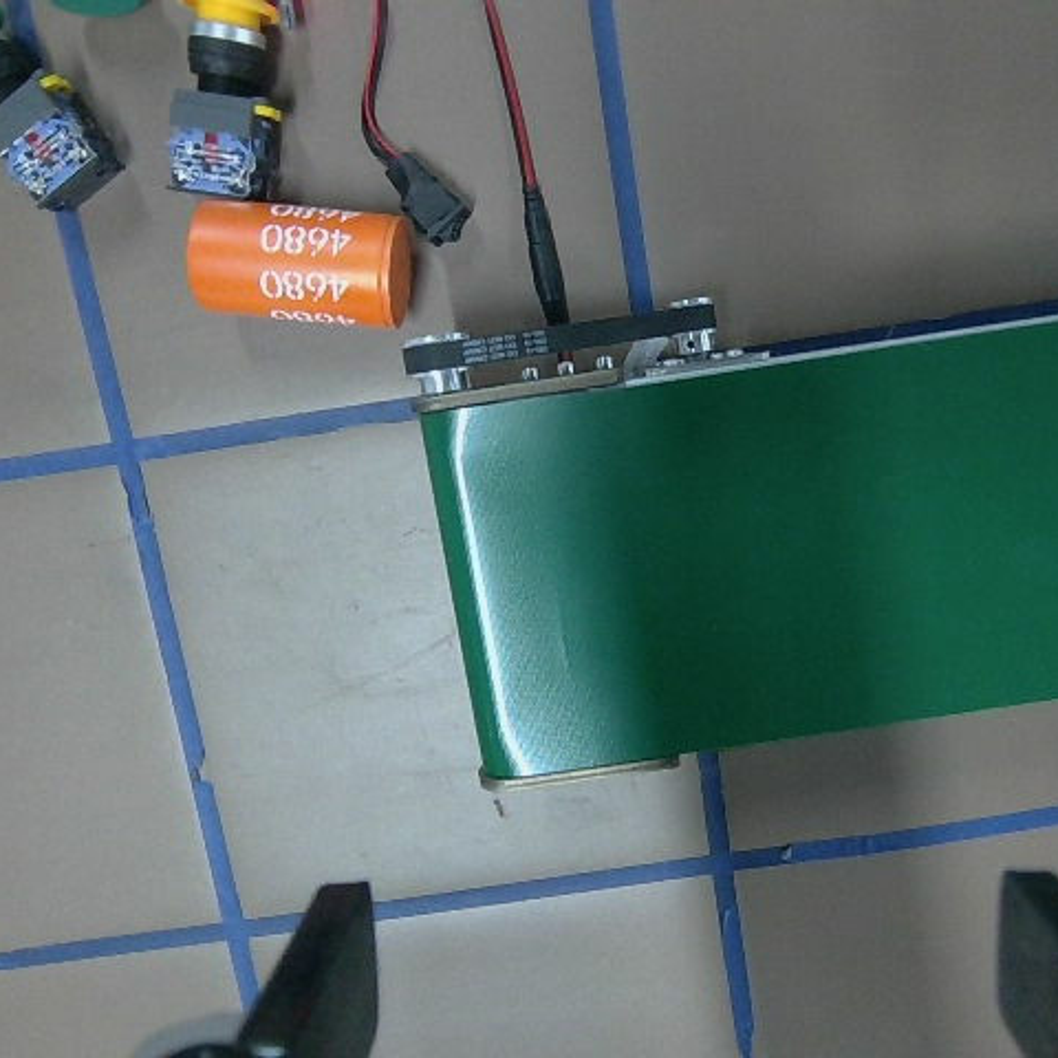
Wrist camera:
- I need the width of the orange cylinder. Use inches. A rough figure will do.
- 2 inches
- What length does the orange cylinder have (inches)? A rough figure will do.
- 3 inches
